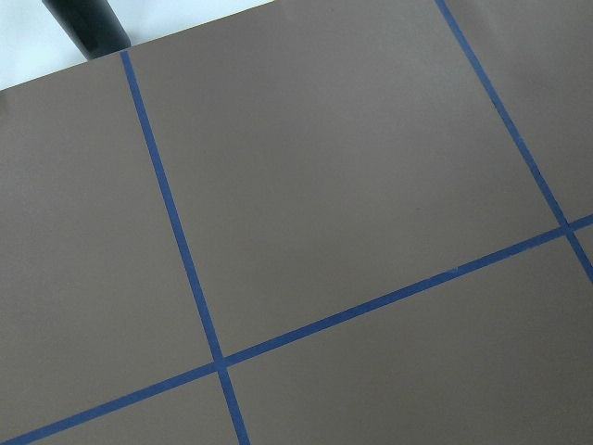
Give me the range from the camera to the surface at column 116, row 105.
0.514 metres
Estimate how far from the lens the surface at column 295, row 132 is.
0.504 metres
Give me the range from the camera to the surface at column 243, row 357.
0.439 metres
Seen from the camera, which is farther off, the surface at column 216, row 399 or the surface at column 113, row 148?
the surface at column 113, row 148
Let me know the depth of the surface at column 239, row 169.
0.492 metres
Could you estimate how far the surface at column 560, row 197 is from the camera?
0.476 metres
